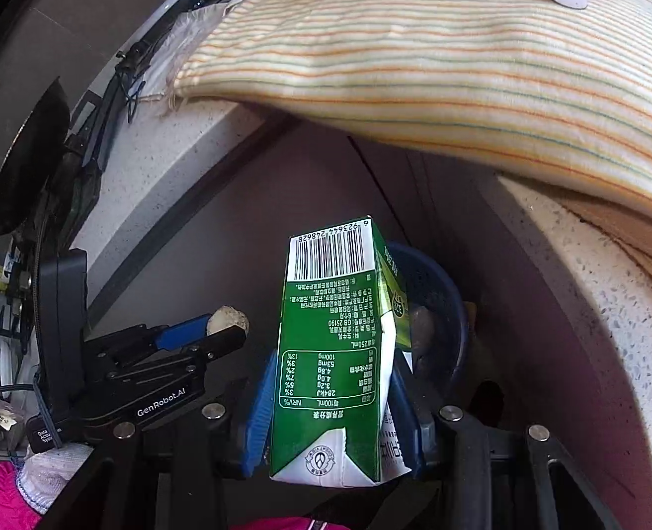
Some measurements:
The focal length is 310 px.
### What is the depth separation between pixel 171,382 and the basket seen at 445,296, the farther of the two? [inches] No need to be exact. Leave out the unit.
9

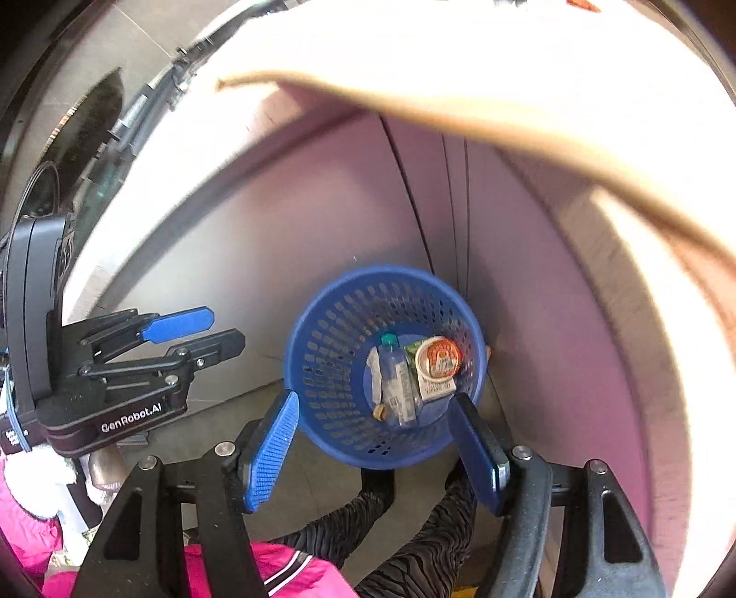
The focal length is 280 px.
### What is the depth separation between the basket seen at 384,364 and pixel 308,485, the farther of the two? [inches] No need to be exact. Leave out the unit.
12

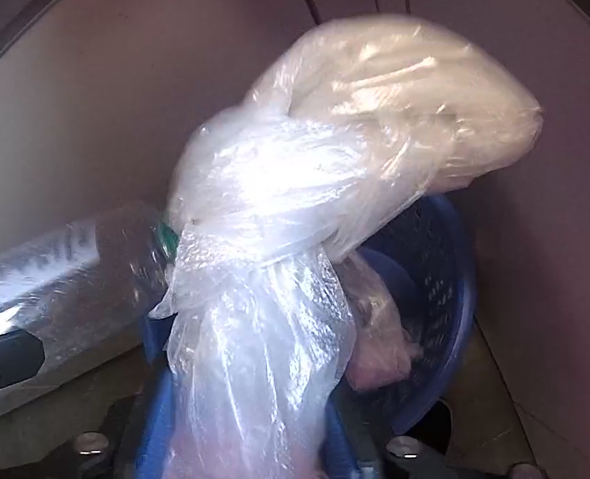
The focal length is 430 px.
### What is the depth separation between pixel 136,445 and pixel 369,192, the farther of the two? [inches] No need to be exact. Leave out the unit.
1

